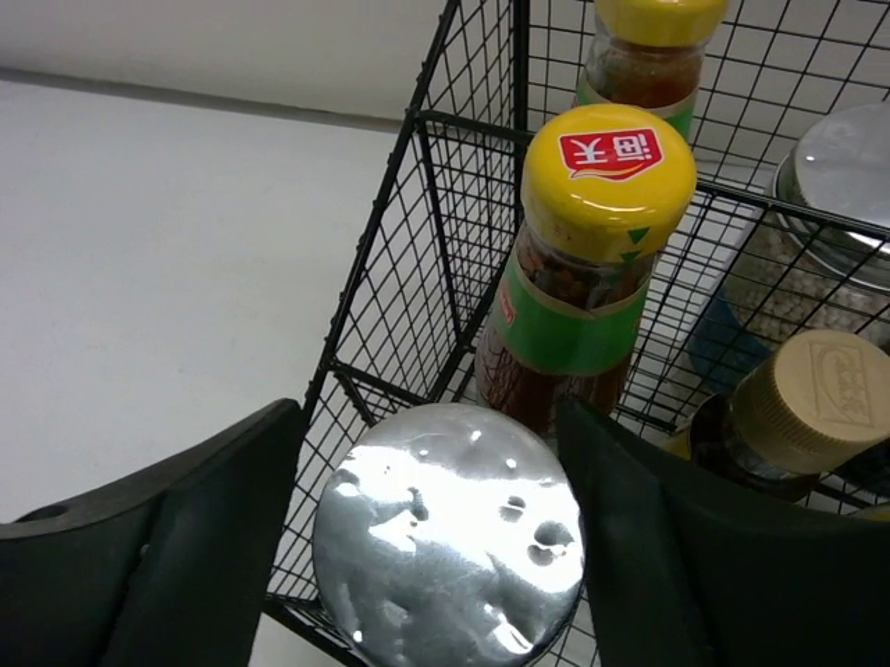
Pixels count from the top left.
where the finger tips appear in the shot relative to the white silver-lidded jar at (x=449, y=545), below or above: above
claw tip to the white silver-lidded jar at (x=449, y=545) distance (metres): 0.052
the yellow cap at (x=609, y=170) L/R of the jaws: right
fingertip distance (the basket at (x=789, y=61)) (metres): 0.348
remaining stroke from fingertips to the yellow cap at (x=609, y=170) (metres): 0.010
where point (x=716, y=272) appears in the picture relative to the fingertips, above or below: above
